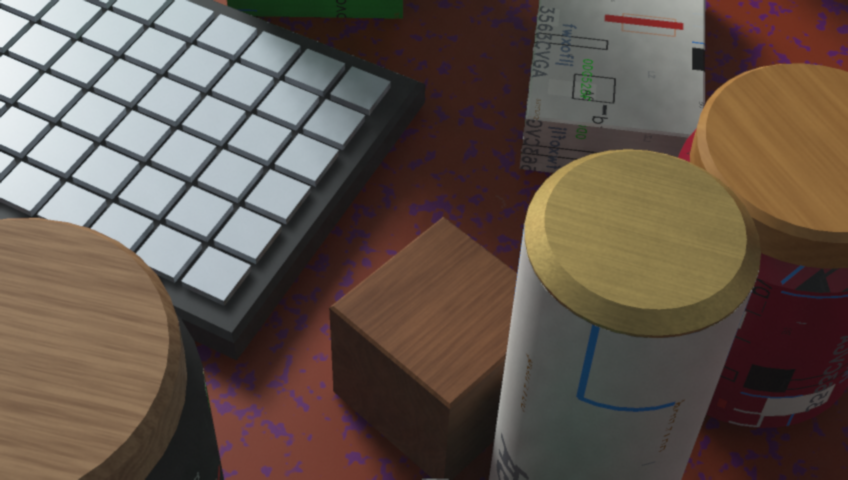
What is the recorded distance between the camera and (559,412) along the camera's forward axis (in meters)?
0.32

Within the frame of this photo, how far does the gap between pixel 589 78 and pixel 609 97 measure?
1.1 cm

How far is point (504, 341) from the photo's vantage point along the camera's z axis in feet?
1.25

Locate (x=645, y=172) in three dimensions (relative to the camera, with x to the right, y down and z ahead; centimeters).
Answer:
(5.1, -1.5, 30.9)

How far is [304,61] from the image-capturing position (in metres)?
0.49

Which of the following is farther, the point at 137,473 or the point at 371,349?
the point at 371,349

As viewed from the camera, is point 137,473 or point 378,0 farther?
point 378,0

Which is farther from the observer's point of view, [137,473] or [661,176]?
[661,176]

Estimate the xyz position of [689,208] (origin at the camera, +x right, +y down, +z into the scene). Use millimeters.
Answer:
(60, -7, 302)

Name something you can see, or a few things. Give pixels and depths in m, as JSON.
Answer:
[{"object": "block", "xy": [428, 348], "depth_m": 0.380}]

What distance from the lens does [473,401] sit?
1.247 feet

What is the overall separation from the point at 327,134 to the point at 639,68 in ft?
0.37

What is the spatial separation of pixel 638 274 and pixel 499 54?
24.5cm

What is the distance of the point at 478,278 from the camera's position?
39.6 centimetres

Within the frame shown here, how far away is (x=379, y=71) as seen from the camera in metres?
0.49

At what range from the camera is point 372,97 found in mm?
483

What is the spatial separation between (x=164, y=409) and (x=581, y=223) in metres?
0.10

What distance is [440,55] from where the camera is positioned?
20.51 inches
